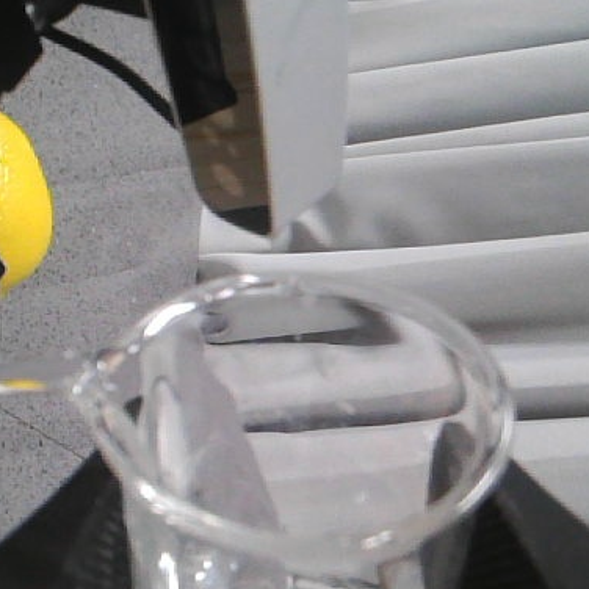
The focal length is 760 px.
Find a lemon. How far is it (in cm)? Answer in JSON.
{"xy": [13, 193], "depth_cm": 30.6}
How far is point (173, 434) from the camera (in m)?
0.108
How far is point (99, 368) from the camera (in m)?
0.098
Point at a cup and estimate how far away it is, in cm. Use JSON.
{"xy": [303, 433], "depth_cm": 13.0}
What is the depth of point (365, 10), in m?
0.852
